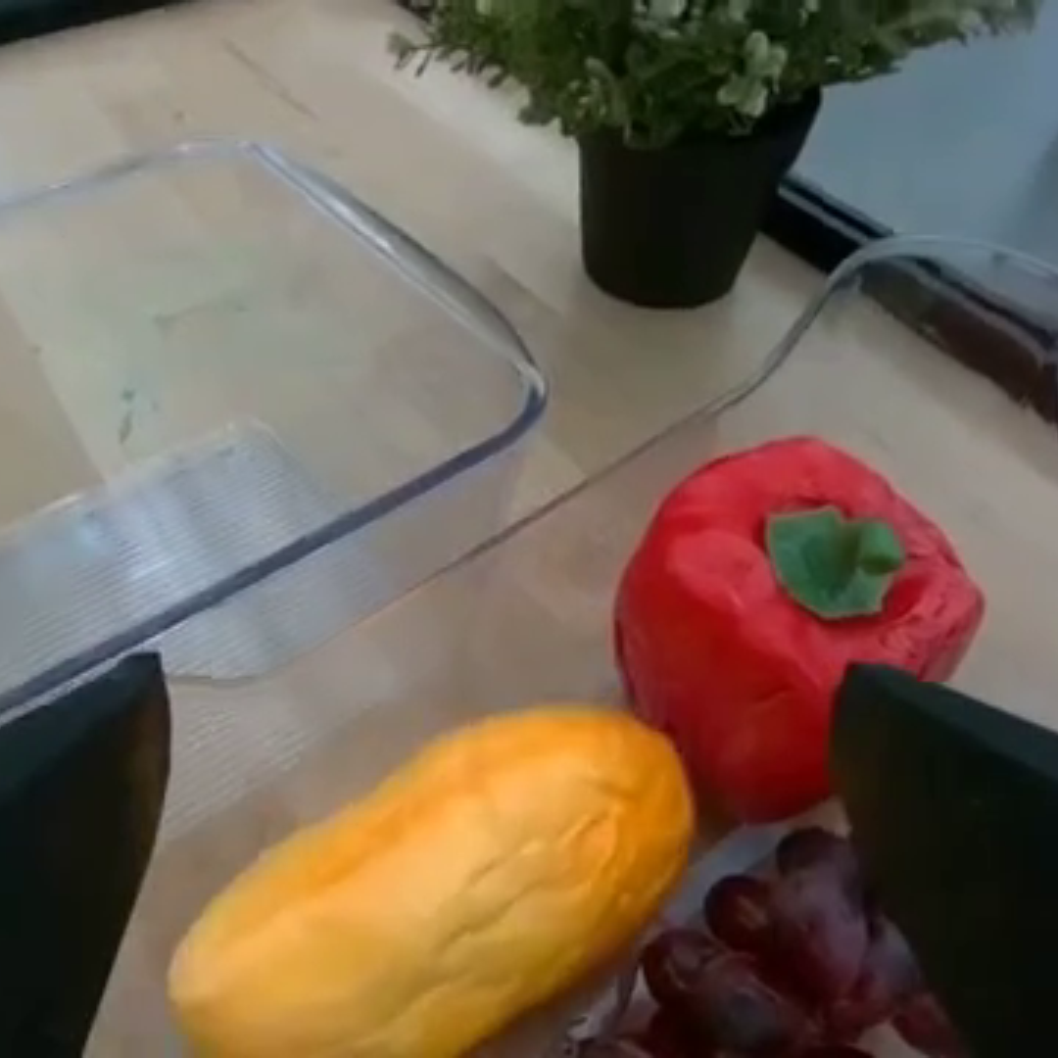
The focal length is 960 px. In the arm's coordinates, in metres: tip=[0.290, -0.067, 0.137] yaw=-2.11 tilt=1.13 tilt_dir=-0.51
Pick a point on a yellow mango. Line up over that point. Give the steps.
Yellow mango: pixel (445, 877)
Spot straight below the gripper: (489, 972)
Error right in the image ≈ -0.008 m
Error up in the image ≈ 0.015 m
Image right, in the arm's axes = (cos(yaw), sin(yaw)) = (cos(-2.11), sin(-2.11)) = (-0.513, -0.858)
Image up, in the arm's axes = (-sin(yaw), cos(yaw)) = (0.858, -0.513)
Move = error right × image right + error up × image up = -0.008 × (-0.513, -0.858) + 0.015 × (0.858, -0.513) = (0.017, -0.001) m
Target = tip + move = (0.290, -0.067) + (0.017, -0.001) = (0.307, -0.068) m
Distance to move = √(0.017² + (-0.001)²) = 0.017 m
Lined up already (within 0.02 m)? 0.017 < 0.02, so yes
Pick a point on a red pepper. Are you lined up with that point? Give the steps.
Red pepper: pixel (797, 615)
Spot straight below the gripper: (489, 972)
Error right in the image ≈ 0.065 m
Error up in the image ≈ 0.060 m
Image right, in the arm's axes = (cos(yaw), sin(yaw)) = (cos(-2.11), sin(-2.11)) = (-0.513, -0.858)
Image up, in the arm's axes = (-sin(yaw), cos(yaw)) = (0.858, -0.513)
Move = error right × image right + error up × image up = 0.065 × (-0.513, -0.858) + 0.060 × (0.858, -0.513) = (0.018, -0.087) m
Target = tip + move = (0.290, -0.067) + (0.018, -0.087) = (0.308, -0.154) m
Distance to move = √(0.018² + (-0.087)²) = 0.089 m
Lined up (within 0.02 m)? 0.089 ≥ 0.02, so no
